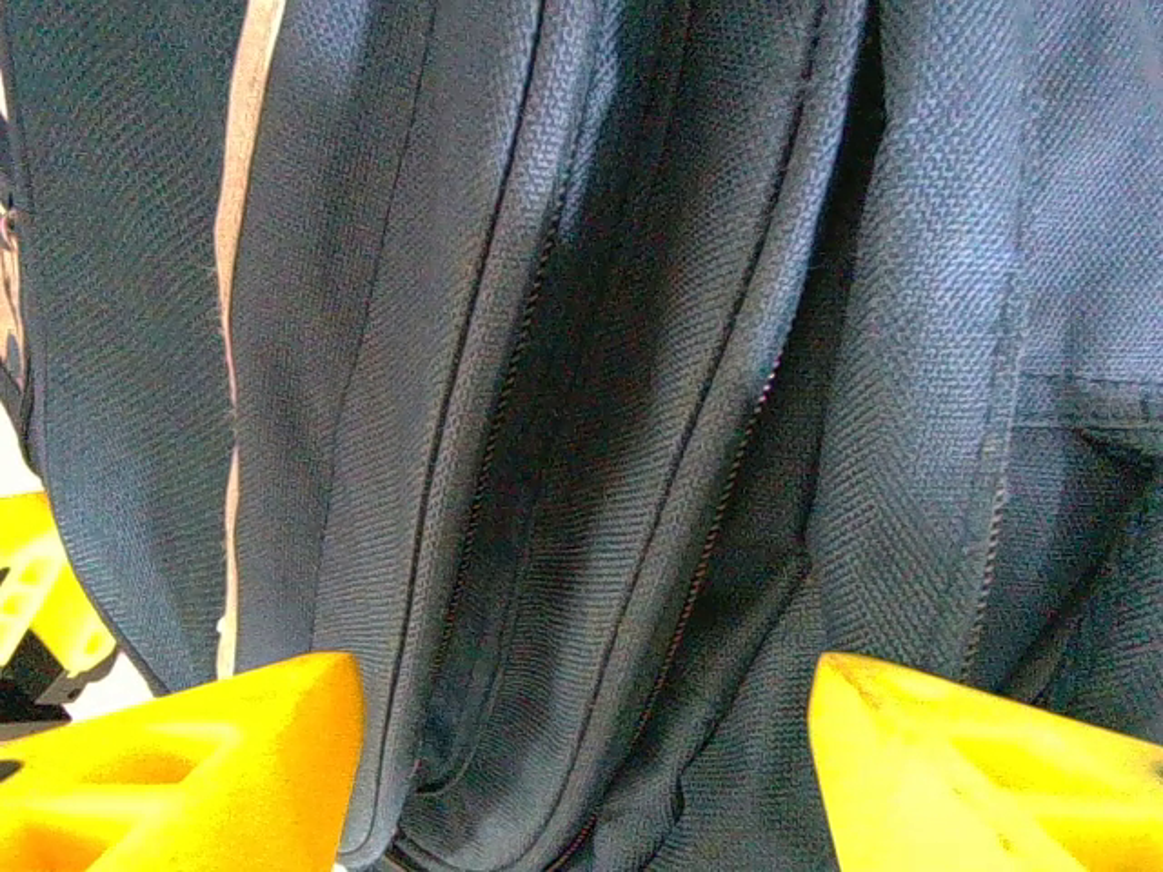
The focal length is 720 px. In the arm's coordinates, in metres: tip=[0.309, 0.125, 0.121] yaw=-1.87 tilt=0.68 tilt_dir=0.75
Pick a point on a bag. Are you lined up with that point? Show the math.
Bag: pixel (667, 353)
Spot straight below the gripper: (638, 655)
Offset right in the picture ≈ 0.005 m
Offset up in the picture ≈ 0.044 m
Picture right, in the arm's axes = (cos(yaw), sin(yaw)) = (cos(-1.87), sin(-1.87)) = (-0.295, -0.956)
Picture up, in the arm's axes = (-sin(yaw), cos(yaw)) = (0.956, -0.295)
Move = offset right × picture right + offset up × picture up = 0.005 × (-0.295, -0.956) + 0.044 × (0.956, -0.295) = (0.041, -0.018) m
Goal = tip + move = (0.309, 0.125) + (0.041, -0.018) = (0.350, 0.107) m
Length of the move = √(0.041² + (-0.018)²) = 0.045 m
Lined up (within 0.02 m)? 0.045 ≥ 0.02, so no
